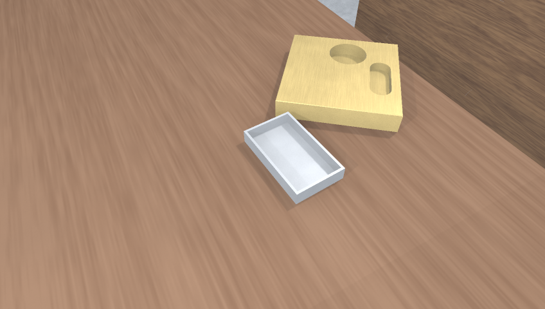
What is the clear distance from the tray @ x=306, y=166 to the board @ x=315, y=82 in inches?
0.2 inches.

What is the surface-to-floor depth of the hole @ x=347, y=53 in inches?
0.5 inches.

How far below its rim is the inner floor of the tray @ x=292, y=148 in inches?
0.4 inches.

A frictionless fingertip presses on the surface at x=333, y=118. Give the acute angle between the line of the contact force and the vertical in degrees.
90 degrees.

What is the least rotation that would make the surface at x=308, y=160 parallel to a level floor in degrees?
0 degrees.

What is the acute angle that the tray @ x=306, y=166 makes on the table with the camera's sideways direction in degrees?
57 degrees.

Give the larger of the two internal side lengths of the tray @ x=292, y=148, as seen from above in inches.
2.9 inches.

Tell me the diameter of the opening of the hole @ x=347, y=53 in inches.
1.5 inches.

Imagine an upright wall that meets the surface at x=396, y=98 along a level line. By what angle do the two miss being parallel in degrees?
90 degrees.

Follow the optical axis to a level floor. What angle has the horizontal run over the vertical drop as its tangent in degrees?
42 degrees.

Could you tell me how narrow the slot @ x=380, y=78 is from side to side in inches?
0.8 inches.

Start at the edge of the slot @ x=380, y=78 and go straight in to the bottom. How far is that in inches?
0.3 inches.

